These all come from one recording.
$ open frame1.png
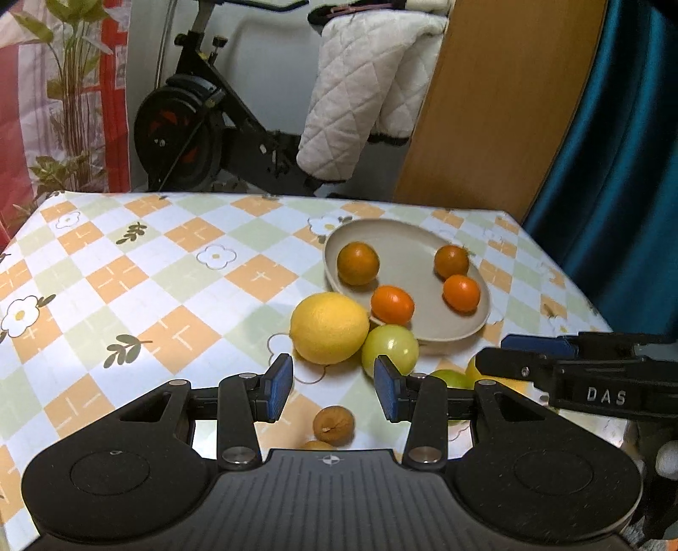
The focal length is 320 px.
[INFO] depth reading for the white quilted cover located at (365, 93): 65.0 centimeters
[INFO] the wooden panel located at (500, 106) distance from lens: 49.3 centimeters
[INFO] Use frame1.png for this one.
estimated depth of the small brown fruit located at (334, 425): 19.8 centimeters
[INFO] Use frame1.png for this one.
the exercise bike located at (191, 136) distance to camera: 98.4 centimeters
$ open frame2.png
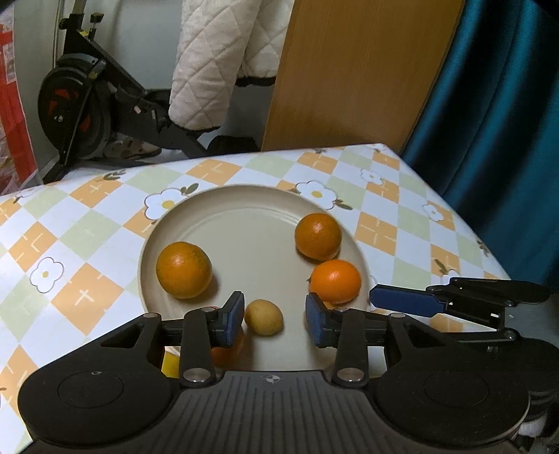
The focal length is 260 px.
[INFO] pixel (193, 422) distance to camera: 4.3 centimeters
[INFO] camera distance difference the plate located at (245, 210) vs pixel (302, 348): 7.7 centimeters
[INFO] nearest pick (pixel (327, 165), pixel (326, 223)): Pixel (326, 223)
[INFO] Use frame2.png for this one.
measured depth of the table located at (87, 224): 23.0 centimeters
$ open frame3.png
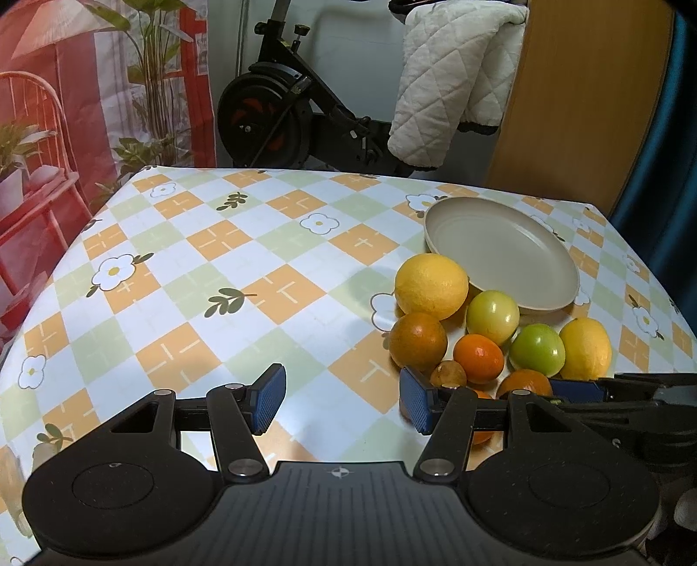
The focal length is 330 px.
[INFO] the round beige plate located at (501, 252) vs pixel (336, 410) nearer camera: Pixel (336, 410)
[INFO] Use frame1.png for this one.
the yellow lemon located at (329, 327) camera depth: 22.9 centimeters
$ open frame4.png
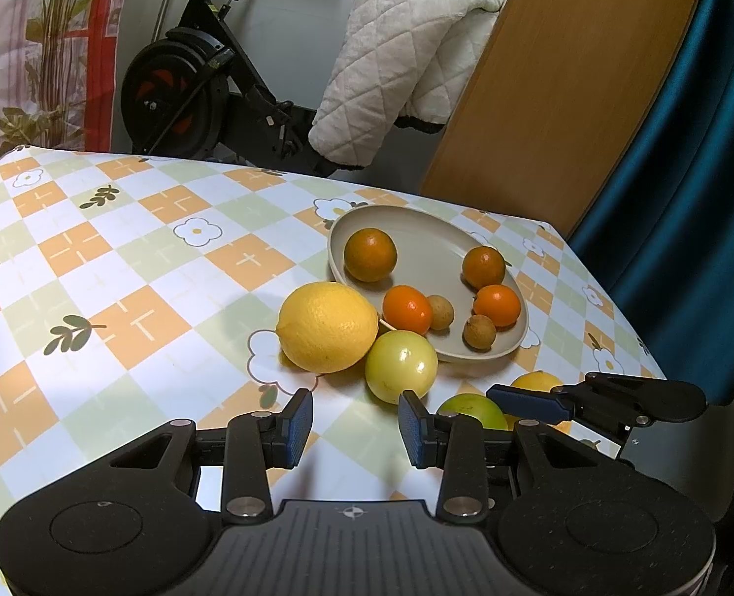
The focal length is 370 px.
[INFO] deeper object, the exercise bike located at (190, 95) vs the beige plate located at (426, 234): The exercise bike
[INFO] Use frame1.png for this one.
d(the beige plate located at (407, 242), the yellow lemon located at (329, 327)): 22.1 centimeters
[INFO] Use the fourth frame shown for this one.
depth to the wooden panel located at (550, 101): 50.9 centimeters
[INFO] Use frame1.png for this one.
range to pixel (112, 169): 78.7 centimeters
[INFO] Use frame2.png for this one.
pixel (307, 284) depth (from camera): 23.1 centimeters
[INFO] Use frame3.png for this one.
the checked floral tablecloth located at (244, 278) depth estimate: 29.5 centimeters
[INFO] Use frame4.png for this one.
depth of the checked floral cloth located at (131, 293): 22.6 centimeters
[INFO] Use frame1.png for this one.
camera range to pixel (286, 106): 115.5 centimeters
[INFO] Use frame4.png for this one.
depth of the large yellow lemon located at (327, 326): 20.7 centimeters
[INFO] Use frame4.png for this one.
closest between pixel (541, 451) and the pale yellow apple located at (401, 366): Pixel (541, 451)
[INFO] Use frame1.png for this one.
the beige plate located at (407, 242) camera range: 40.5 centimeters
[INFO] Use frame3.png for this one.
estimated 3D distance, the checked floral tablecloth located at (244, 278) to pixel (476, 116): 74.2 centimeters
